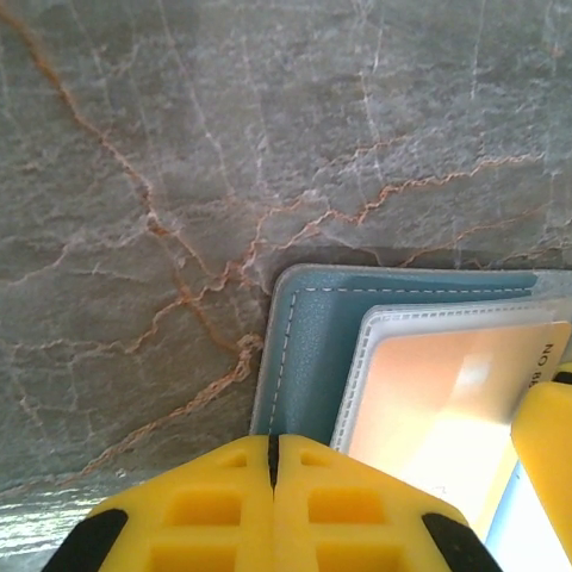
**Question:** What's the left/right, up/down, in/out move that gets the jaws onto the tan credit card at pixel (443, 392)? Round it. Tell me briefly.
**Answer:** Approximately 4cm right, 1cm up and 1cm forward.

